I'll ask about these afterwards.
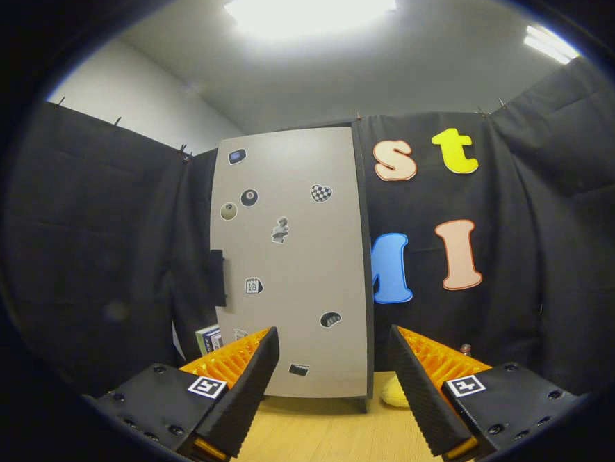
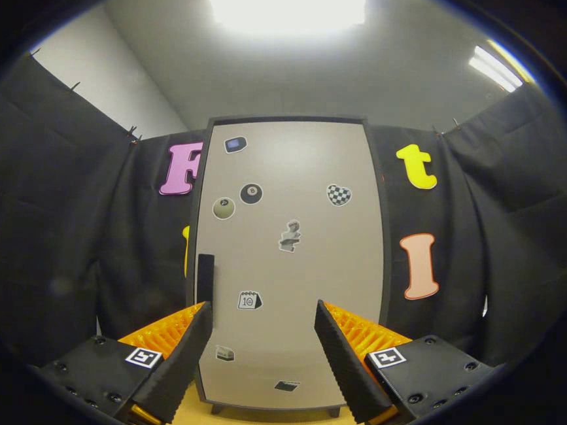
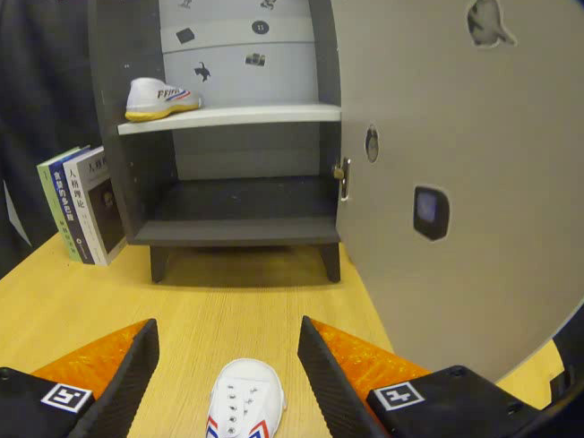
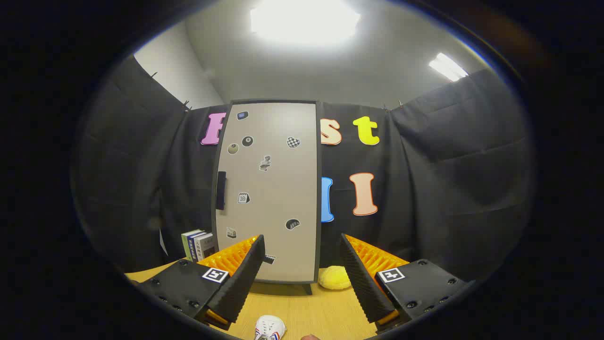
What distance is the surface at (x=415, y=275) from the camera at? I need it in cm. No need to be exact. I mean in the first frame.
78 centimetres
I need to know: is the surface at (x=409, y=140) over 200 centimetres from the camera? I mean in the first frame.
no
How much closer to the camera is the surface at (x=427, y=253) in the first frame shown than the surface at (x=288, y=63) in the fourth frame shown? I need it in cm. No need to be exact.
83 centimetres
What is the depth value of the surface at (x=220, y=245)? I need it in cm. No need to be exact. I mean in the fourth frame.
43 centimetres
